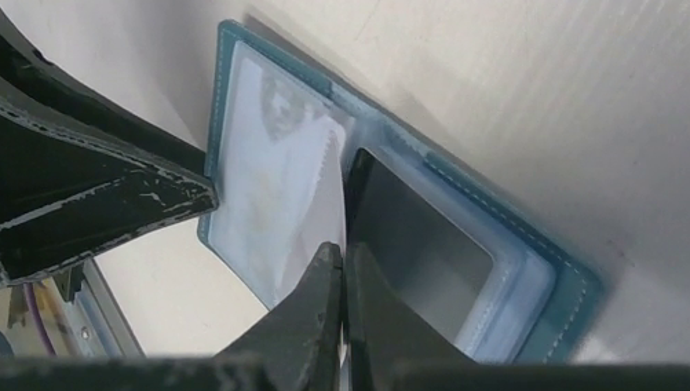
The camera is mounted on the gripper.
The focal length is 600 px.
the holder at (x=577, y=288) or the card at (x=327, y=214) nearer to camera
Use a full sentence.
Between the holder at (x=577, y=288) and the card at (x=327, y=214), the one that comes first in depth is the holder.
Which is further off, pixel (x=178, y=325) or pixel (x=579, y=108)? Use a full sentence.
In terms of distance to the camera, between pixel (x=178, y=325) and pixel (x=579, y=108) the larger belongs to pixel (x=178, y=325).
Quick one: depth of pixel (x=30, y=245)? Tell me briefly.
From the lens, pixel (x=30, y=245) is about 212mm away.
